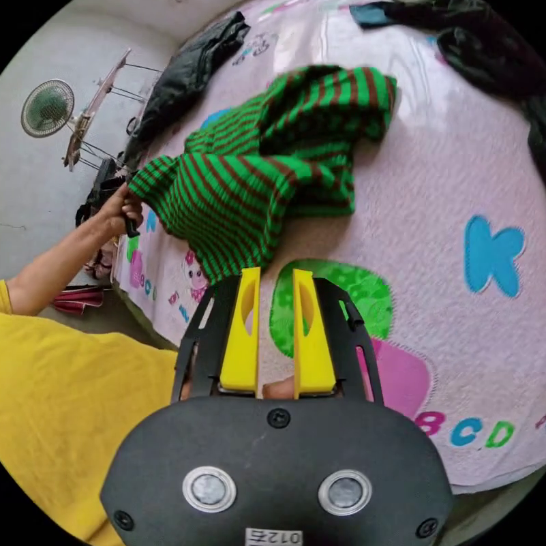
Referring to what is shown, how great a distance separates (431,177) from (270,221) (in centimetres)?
19.5

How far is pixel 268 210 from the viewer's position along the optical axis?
0.685 feet

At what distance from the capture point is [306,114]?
0.190 m

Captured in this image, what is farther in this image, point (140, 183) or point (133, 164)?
point (133, 164)

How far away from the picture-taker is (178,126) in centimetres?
52.5

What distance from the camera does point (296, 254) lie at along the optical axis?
254mm

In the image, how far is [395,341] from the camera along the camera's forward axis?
180 millimetres

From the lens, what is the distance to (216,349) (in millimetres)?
71

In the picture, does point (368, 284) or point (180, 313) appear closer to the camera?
point (368, 284)

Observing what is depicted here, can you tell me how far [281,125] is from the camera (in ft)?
0.722

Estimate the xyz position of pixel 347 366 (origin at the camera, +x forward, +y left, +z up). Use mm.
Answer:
(65, -28, -35)

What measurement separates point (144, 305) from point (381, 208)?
0.697m

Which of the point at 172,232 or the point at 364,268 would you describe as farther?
the point at 172,232

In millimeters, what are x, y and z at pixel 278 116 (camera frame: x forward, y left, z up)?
(234, -9, 238)

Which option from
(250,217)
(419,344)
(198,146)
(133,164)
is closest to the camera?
(419,344)

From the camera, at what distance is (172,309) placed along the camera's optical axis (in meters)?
0.442

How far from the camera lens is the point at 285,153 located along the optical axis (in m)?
0.247

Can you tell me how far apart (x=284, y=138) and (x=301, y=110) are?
54 mm

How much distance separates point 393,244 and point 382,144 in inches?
5.26

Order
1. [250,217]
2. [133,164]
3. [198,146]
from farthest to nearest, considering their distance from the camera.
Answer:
[133,164]
[198,146]
[250,217]

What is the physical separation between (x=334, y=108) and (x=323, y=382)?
0.265 meters

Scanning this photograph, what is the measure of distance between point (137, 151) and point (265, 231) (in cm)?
99.6

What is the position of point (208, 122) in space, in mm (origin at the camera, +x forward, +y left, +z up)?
(412, 179, 414)
